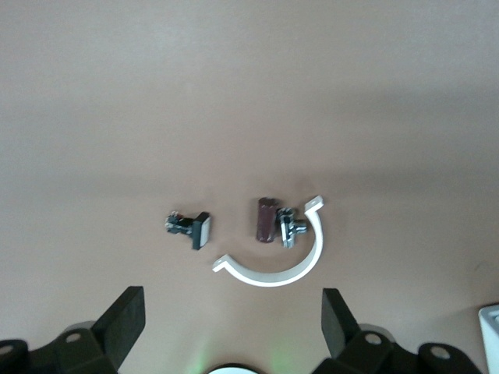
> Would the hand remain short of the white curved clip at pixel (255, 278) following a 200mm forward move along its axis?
yes
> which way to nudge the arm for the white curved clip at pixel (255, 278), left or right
right
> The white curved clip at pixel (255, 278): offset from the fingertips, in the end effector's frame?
15mm right / 105mm down / 306mm forward
